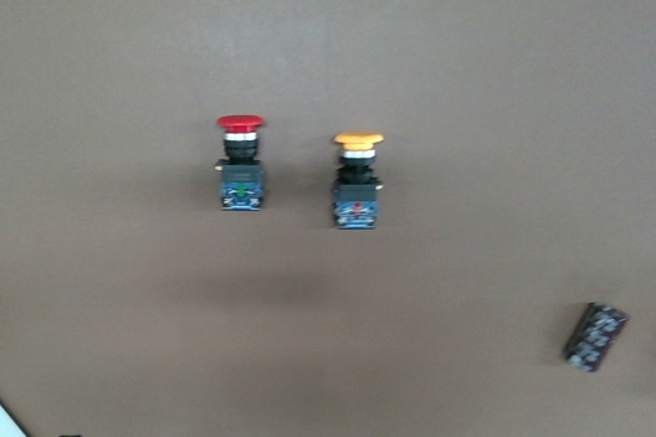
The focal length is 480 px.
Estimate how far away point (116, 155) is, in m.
0.43
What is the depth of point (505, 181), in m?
0.42
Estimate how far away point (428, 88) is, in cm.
40.2
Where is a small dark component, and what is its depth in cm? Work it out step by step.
Location: (593, 338)
Opposite edges: (577, 366), (611, 305)
Apparent size = √((611 - 577)² + (366 - 305)²) = 70 px
Actual size ≈ 6.5 cm
Distance from the camera = focal length × actual size / apparent size = 480 × 6.5 / 70 = 44.6 cm
